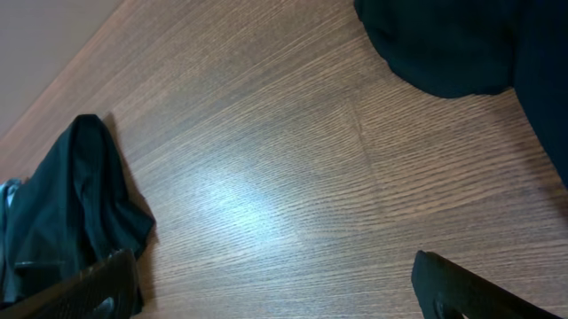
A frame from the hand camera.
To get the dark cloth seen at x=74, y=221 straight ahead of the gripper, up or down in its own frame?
Down
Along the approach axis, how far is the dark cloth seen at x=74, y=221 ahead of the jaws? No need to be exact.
22 cm
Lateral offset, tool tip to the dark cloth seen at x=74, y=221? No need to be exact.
Left 26 cm
